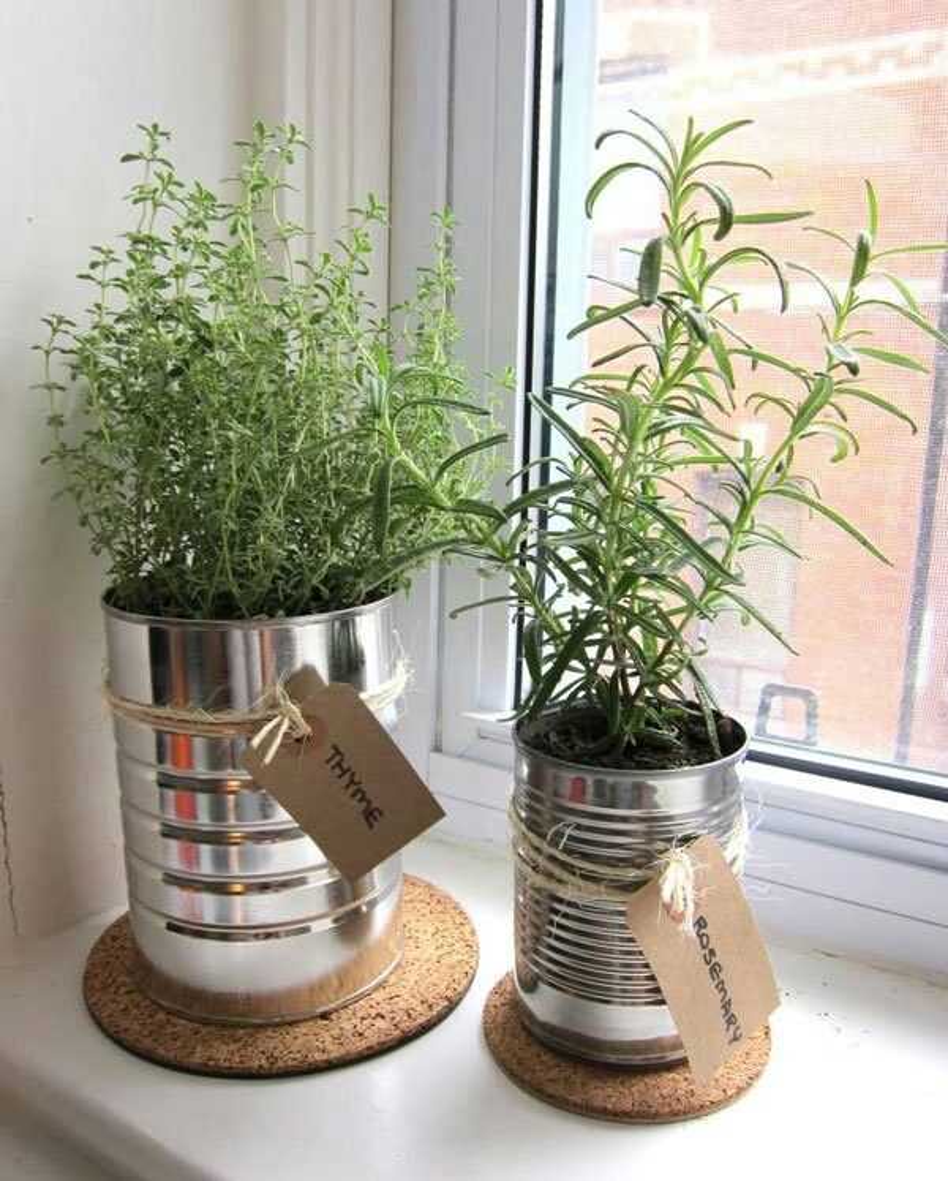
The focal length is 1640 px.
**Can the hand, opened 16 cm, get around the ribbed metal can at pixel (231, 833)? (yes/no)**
Yes

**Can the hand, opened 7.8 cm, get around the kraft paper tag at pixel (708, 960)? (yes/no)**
Yes

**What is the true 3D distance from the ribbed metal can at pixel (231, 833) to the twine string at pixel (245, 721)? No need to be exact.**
Around 4 cm

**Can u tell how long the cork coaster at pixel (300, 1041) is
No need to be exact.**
Around 13 cm

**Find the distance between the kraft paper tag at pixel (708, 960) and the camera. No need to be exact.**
Around 54 cm

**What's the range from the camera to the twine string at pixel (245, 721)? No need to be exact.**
Around 56 cm

